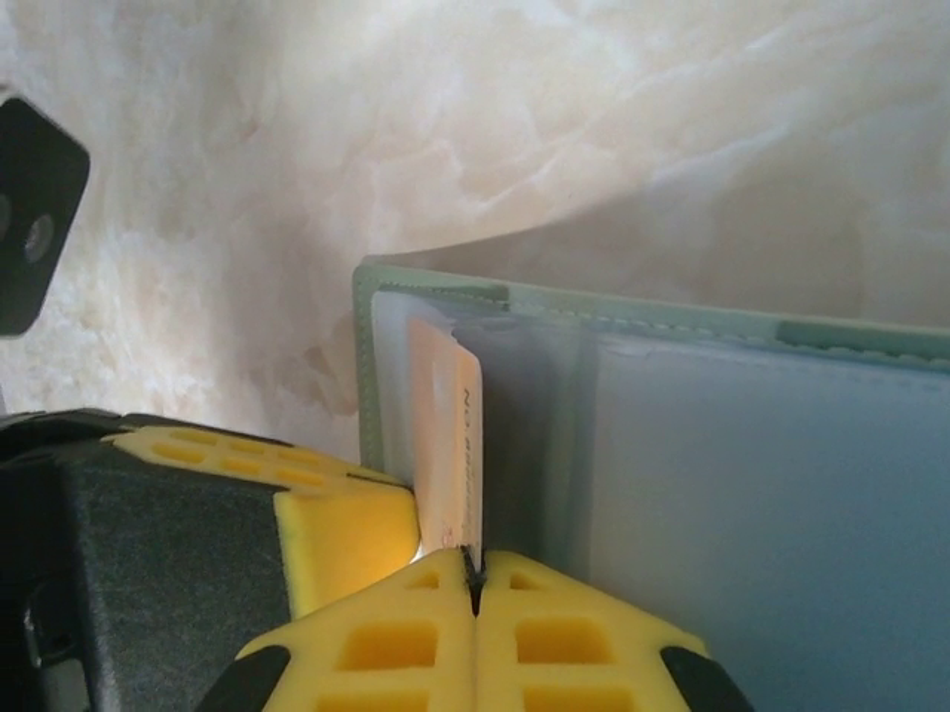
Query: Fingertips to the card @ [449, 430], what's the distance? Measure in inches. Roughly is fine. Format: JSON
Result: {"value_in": 1}
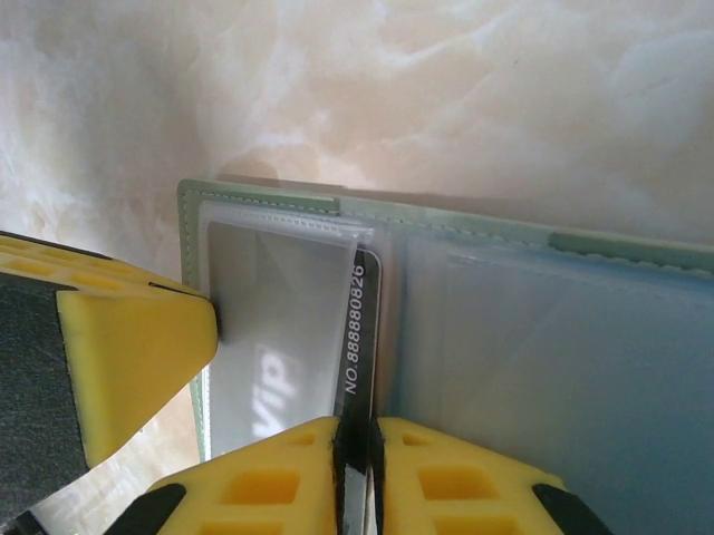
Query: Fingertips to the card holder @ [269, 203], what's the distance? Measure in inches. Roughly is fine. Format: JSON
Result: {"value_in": 2}
